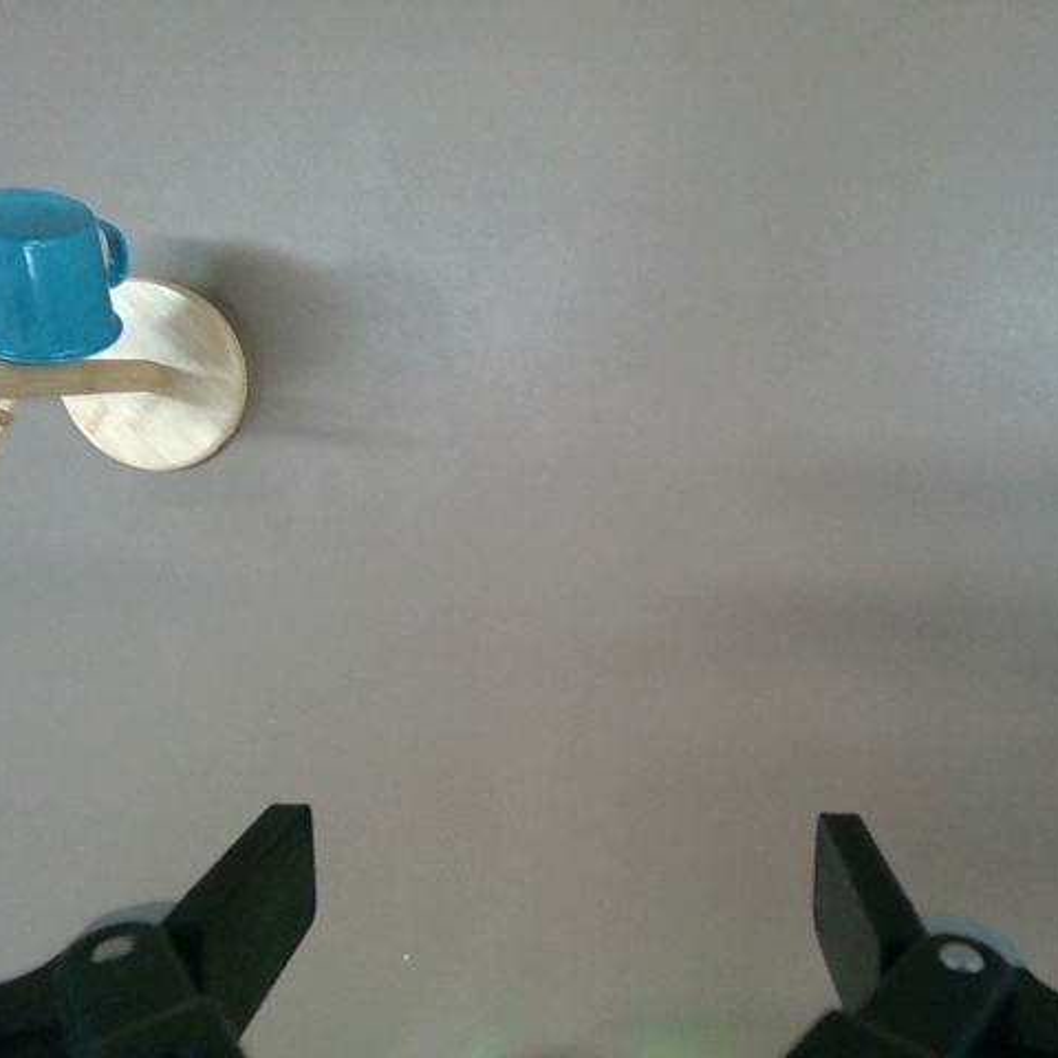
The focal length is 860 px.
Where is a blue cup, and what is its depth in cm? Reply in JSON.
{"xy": [36, 270], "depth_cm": 42.8}
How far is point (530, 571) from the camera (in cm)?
61.2
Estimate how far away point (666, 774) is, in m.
0.640
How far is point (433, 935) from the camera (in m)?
0.675
